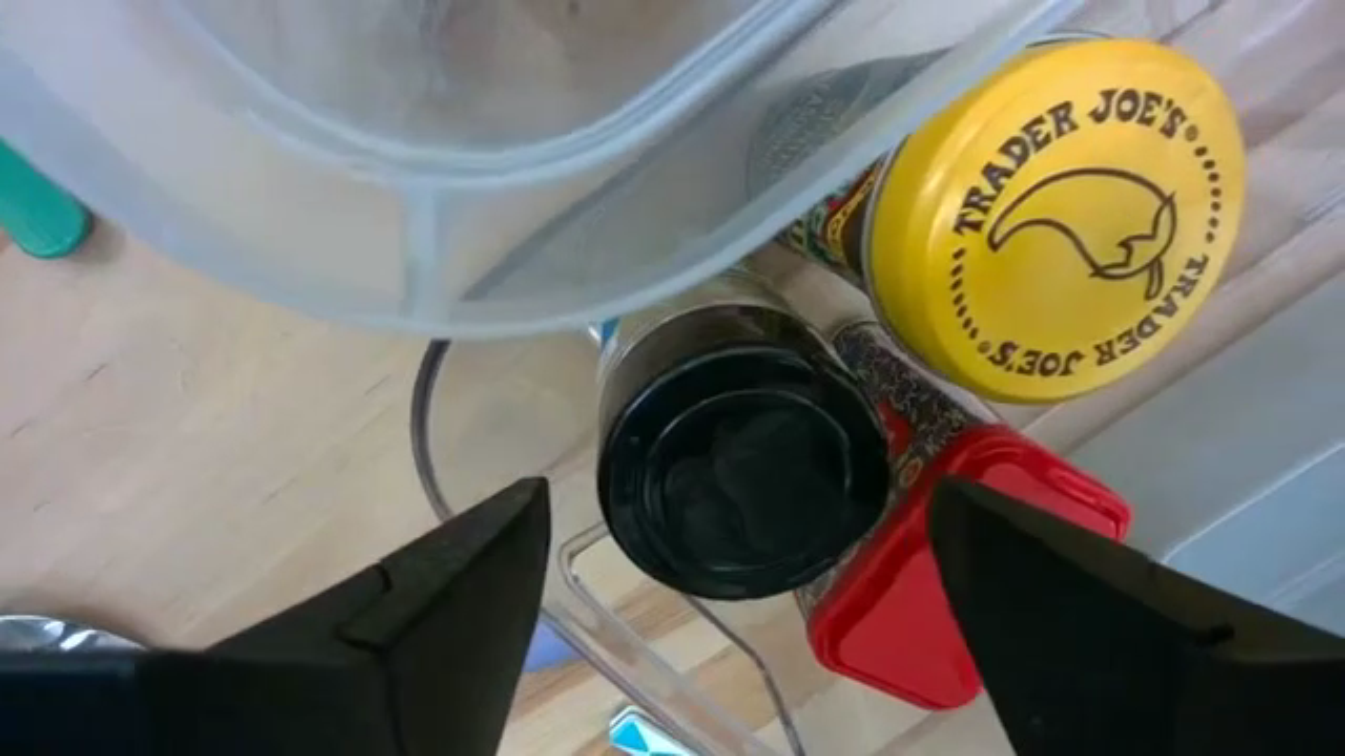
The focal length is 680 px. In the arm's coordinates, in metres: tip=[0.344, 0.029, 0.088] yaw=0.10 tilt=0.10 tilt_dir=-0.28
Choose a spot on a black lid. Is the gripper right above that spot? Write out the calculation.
Black lid: at (740, 477)
Going straight down, the gripper lands at: (741, 504)
Error right in the picture ≈ -0.001 m
Error up in the picture ≈ 0.006 m
Picture right, in the arm's axes = (cos(yaw), sin(yaw)) = (cos(0.10), sin(0.10)) = (0.995, 0.100)
Picture up, in the arm's axes = (-sin(yaw), cos(yaw)) = (-0.100, 0.995)
Move = error right × picture right + error up × picture up = -0.001 × (0.995, 0.100) + 0.006 × (-0.100, 0.995) = (-0.002, 0.006) m
Goal = tip + move = (0.344, 0.029) + (-0.002, 0.006) = (0.342, 0.035) m
Length of the move = √((-0.002)² + 0.006²) = 0.006 m
Lined up (within 0.02 m)? 0.006 < 0.02, so yes
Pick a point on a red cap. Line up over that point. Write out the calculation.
Red cap: at (894, 618)
Going straight down, the gripper lands at: (741, 504)
Error right in the picture ≈ 0.040 m
Error up in the picture ≈ -0.048 m
Picture right, in the arm's axes = (cos(yaw), sin(yaw)) = (cos(0.10), sin(0.10)) = (0.995, 0.100)
Picture up, in the arm's axes = (-sin(yaw), cos(yaw)) = (-0.100, 0.995)
Move = error right × picture right + error up × picture up = 0.040 × (0.995, 0.100) + (-0.048) × (-0.100, 0.995) = (0.045, -0.044) m
Goal = tip + move = (0.344, 0.029) + (0.045, -0.044) = (0.389, -0.015) m
Length of the move = √(0.045² + (-0.044)²) = 0.063 m
Lined up before the move (within 0.02 m)? 0.063 ≥ 0.02, so no
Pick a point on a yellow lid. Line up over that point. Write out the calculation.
Yellow lid: at (1051, 217)
Going straight down, the gripper lands at: (741, 504)
Error right in the picture ≈ 0.038 m
Error up in the picture ≈ 0.045 m
Picture right, in the arm's axes = (cos(yaw), sin(yaw)) = (cos(0.10), sin(0.10)) = (0.995, 0.100)
Picture up, in the arm's axes = (-sin(yaw), cos(yaw)) = (-0.100, 0.995)
Move = error right × picture right + error up × picture up = 0.038 × (0.995, 0.100) + 0.045 × (-0.100, 0.995) = (0.033, 0.049) m
Goal = tip + move = (0.344, 0.029) + (0.033, 0.049) = (0.377, 0.078) m
Length of the move = √(0.033² + 0.049²) = 0.059 m
Lined up before the move (within 0.02 m)? 0.059 ≥ 0.02, so no
